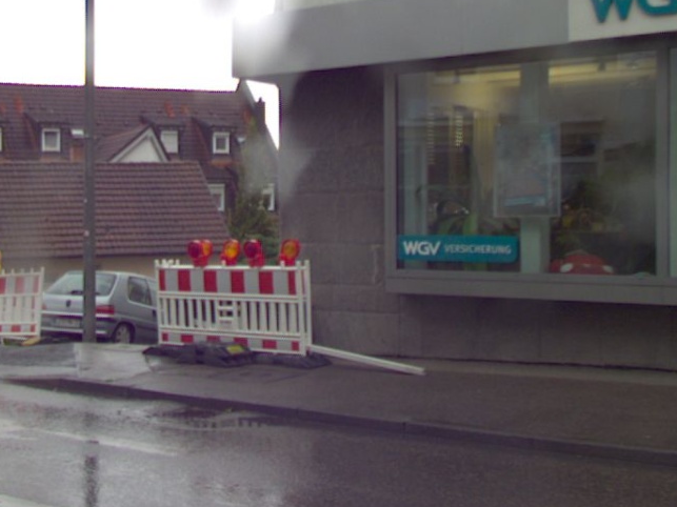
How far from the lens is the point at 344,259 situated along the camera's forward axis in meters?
11.9

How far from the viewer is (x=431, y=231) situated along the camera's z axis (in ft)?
38.5

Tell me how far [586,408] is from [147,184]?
27.3 metres

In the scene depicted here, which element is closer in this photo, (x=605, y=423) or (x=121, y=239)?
(x=605, y=423)

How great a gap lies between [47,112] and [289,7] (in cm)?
4074

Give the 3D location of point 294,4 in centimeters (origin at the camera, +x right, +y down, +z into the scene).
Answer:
(-52, -279, 1220)

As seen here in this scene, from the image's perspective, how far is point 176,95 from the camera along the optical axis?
55141 mm

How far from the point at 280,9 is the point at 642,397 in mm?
5977

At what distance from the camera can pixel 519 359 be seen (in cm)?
1111

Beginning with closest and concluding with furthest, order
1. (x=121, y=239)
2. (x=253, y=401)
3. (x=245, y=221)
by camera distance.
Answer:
1. (x=253, y=401)
2. (x=121, y=239)
3. (x=245, y=221)

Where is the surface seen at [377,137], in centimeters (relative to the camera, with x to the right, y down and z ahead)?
(39, -124, 1170)

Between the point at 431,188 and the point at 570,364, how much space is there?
2232 mm

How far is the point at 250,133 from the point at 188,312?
34.7 metres

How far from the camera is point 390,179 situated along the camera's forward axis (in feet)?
38.4

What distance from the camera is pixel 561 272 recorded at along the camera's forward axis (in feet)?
35.9

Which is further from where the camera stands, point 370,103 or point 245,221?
point 245,221

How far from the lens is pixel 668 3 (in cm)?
972

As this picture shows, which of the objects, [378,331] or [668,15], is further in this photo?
[378,331]

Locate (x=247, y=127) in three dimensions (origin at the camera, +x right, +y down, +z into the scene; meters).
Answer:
(-4.81, -6.50, 55.61)

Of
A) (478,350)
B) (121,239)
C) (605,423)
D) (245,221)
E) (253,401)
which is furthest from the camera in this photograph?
(245,221)

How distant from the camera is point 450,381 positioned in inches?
420

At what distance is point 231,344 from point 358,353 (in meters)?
1.41

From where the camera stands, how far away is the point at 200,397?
990 cm
